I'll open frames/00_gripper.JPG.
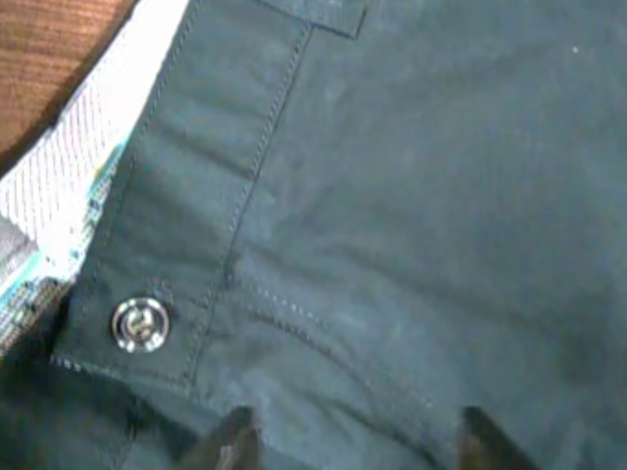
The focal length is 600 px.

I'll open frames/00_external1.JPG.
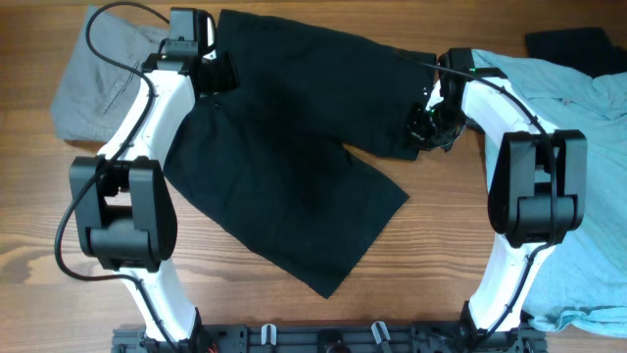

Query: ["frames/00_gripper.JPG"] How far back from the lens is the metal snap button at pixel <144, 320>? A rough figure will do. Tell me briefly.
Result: 0.19 m or so.
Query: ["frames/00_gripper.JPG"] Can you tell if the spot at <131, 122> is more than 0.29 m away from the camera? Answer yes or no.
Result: no
